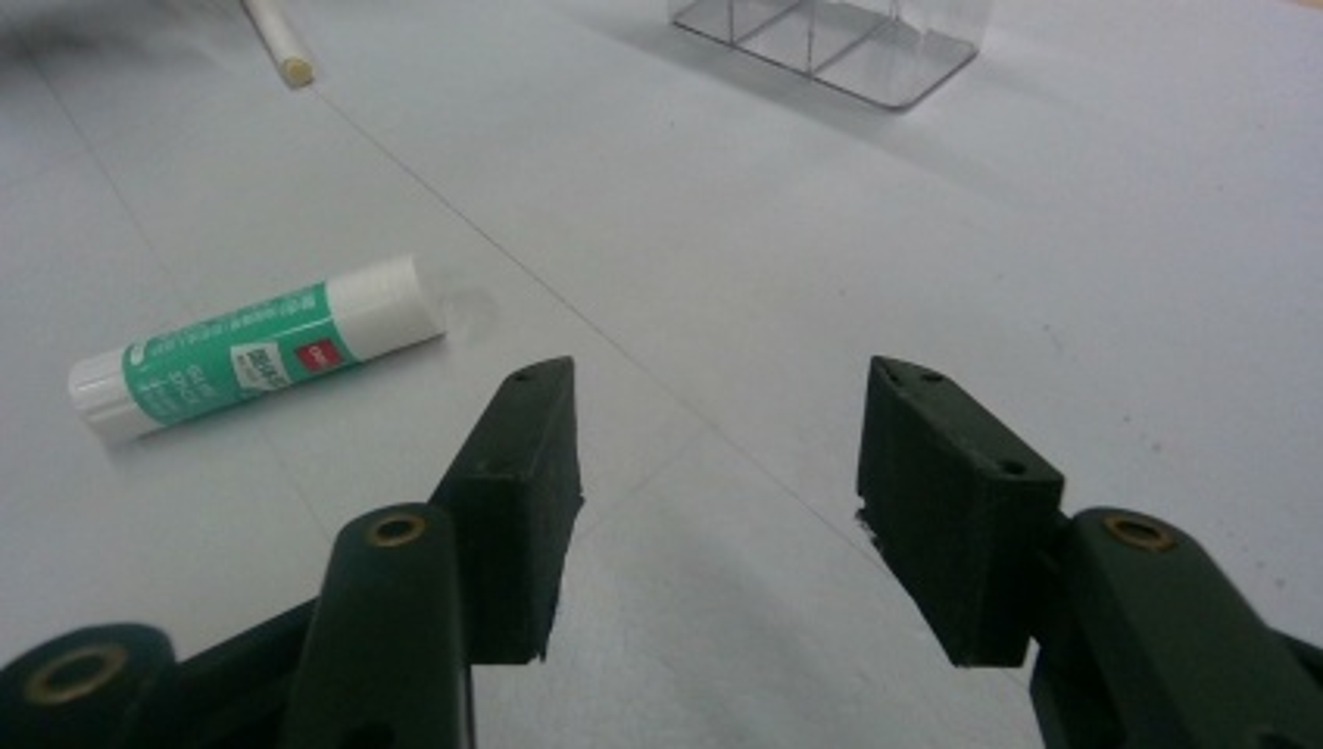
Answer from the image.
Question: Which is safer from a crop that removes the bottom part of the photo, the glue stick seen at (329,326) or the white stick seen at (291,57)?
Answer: the white stick

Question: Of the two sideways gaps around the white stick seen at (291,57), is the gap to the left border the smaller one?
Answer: yes

